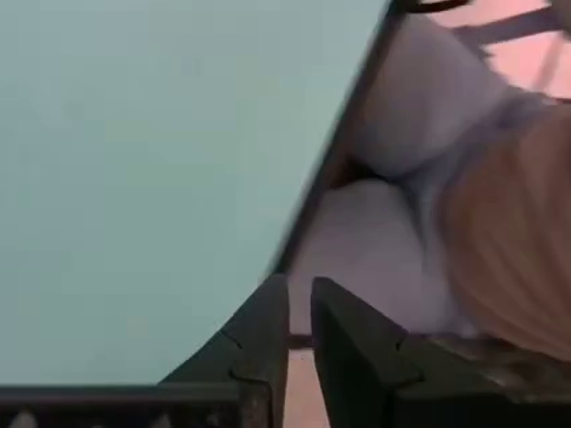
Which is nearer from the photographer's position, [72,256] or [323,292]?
[323,292]

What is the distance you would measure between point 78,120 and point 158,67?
0.041 metres

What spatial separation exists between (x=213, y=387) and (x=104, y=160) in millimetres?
165

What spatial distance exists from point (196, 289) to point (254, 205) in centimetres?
5.3

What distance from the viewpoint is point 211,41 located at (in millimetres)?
200

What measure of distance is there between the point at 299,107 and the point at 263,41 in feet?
0.127

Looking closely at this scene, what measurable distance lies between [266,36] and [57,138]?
0.363 feet

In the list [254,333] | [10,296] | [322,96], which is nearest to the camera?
[254,333]

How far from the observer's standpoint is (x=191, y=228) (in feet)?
0.697

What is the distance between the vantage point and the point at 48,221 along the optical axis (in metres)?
0.171

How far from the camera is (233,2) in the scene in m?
0.203

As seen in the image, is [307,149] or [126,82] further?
[307,149]

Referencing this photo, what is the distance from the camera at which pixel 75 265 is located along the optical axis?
0.594 ft

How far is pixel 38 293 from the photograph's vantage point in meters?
0.174

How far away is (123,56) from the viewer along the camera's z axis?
0.581 feet

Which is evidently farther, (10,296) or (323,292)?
(10,296)

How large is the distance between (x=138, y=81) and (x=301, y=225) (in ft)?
0.393

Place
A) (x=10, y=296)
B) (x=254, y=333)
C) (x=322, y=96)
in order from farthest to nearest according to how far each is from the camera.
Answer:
(x=322, y=96), (x=10, y=296), (x=254, y=333)

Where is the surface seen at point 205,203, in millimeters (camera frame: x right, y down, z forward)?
(-40, -5, 215)

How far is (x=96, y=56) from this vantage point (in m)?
0.170

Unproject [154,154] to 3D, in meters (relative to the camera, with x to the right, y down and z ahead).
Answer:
(-0.058, -0.026, 0.193)

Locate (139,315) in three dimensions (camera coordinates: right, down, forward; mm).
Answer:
(-69, 48, 204)

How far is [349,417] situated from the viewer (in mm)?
76
